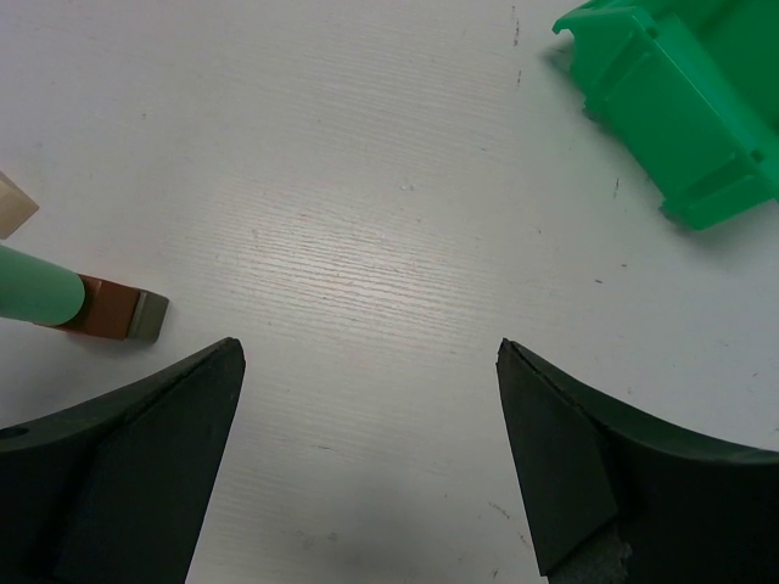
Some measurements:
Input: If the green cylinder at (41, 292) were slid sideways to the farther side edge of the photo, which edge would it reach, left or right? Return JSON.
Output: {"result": "right"}
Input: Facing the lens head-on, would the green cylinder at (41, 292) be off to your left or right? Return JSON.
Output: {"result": "right"}
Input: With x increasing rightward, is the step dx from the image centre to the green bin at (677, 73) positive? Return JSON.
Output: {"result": "yes"}
